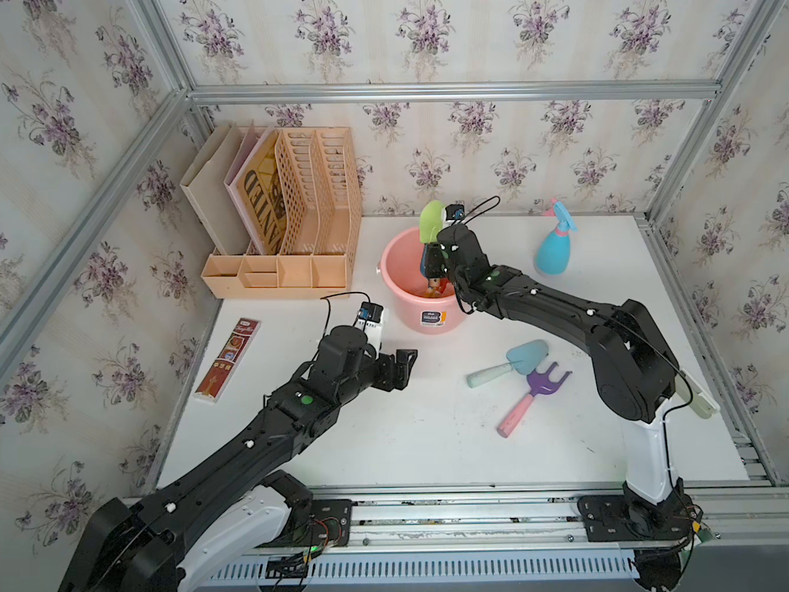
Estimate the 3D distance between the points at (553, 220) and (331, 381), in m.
0.633
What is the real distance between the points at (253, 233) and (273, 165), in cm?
17.2
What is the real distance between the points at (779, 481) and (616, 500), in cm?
35.7
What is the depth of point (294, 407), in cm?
58.0
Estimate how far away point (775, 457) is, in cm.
86.9
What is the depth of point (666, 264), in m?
1.177
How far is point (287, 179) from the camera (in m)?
1.074
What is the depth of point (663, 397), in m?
0.565
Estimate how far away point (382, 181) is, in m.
1.185
